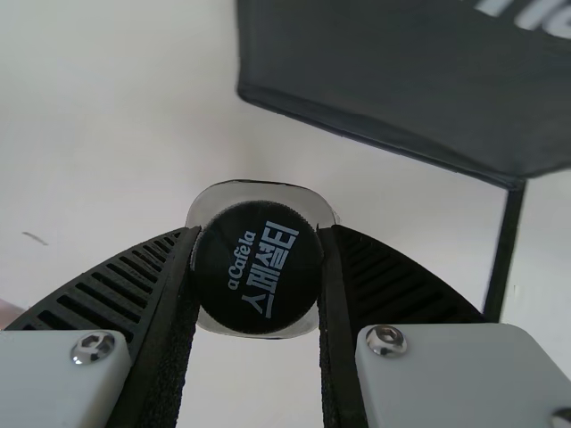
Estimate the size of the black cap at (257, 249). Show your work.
True size ≈ 3.7 cm
Edges: (257, 201), (257, 333)
Size in pixels = 333 - 201 = 132 px
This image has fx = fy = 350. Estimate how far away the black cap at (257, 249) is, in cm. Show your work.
Depth = focal length · true size / size in pixels = 350 · 3.7 / 132 = 9.8 cm
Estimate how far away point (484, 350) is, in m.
0.061
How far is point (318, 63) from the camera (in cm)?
25.0
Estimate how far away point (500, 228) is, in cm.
34.2
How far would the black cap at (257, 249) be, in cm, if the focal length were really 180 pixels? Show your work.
Depth = focal length · true size / size in pixels = 180 · 3.7 / 132 = 5.0 cm
